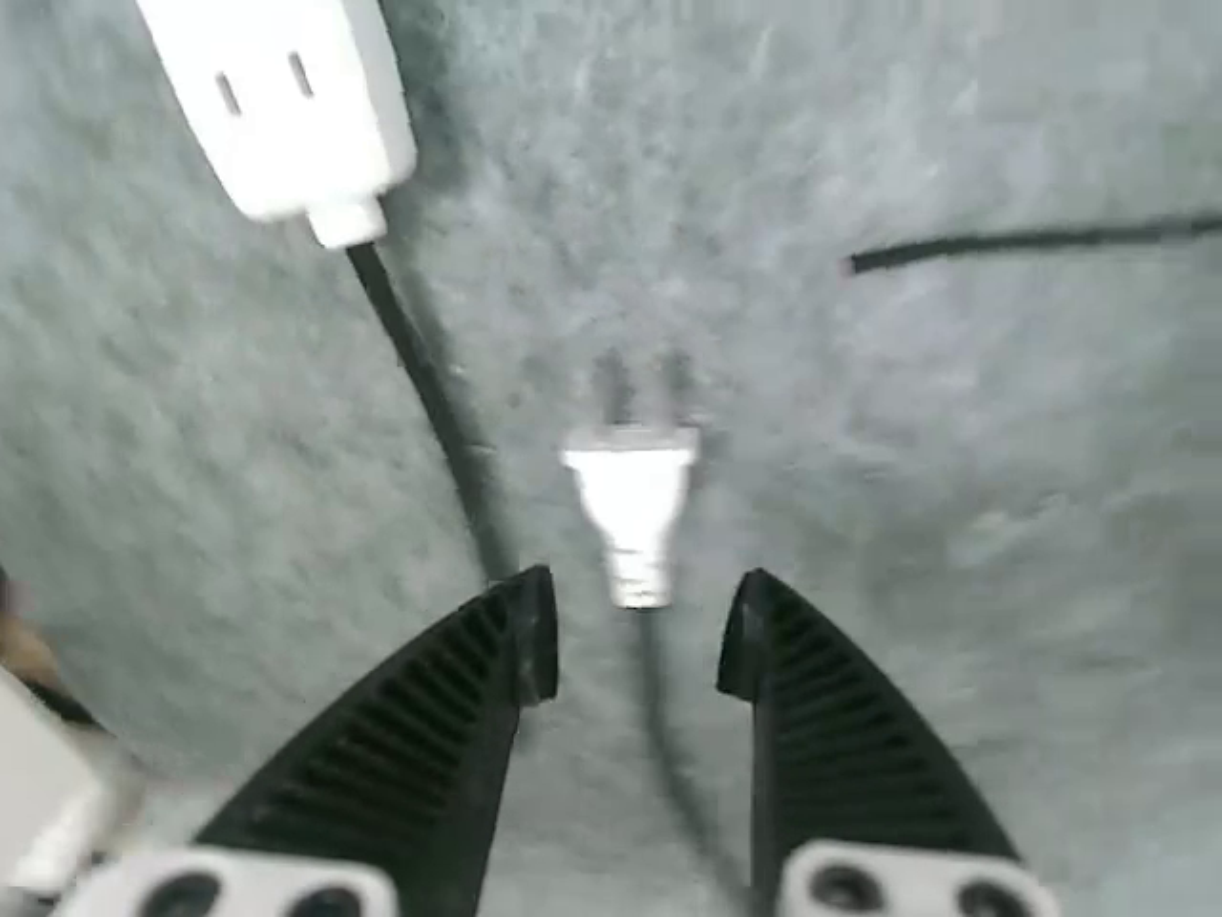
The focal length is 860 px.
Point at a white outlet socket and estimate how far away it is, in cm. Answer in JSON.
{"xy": [285, 96], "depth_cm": 13.1}
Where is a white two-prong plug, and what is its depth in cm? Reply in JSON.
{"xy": [632, 491], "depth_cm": 17.0}
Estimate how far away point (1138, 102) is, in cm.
14.0
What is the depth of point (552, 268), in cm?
15.9
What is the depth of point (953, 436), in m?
0.169
